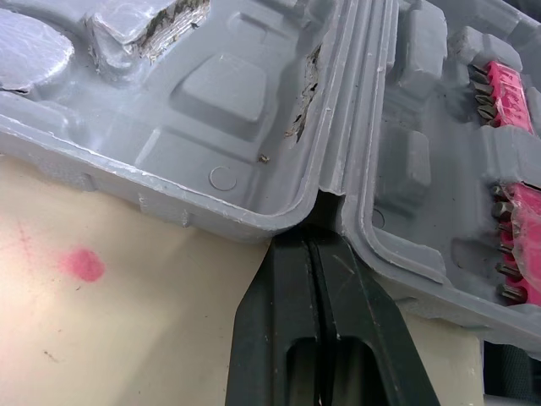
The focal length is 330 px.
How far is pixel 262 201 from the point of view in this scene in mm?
97

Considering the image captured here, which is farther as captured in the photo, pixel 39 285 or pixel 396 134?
pixel 396 134

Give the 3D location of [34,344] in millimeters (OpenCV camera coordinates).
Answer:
(-53, 31, 73)

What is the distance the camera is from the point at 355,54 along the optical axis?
0.11 metres

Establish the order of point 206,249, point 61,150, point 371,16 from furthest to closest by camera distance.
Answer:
point 371,16, point 206,249, point 61,150

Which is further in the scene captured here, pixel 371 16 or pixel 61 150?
pixel 371 16

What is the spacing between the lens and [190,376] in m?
0.08

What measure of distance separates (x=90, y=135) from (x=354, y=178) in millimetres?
73

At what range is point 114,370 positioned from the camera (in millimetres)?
76

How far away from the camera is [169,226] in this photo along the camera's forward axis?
0.09 meters

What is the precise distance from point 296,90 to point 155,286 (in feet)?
0.28

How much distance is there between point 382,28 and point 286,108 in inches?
1.76

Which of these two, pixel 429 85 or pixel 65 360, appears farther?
pixel 429 85

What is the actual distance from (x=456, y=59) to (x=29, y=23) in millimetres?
184

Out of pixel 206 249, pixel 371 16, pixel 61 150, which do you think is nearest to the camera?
pixel 61 150

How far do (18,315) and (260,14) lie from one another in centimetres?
13.4

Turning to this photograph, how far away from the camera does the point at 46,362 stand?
0.07 m

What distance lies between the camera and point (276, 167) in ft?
0.34

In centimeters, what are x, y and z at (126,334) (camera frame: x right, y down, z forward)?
(-3.5, 3.1, 7.9)

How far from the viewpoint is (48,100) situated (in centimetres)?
8.9

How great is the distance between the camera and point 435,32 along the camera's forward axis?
153 mm

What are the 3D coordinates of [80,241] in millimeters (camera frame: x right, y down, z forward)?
(-50, 10, 85)

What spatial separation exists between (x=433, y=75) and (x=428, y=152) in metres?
0.03
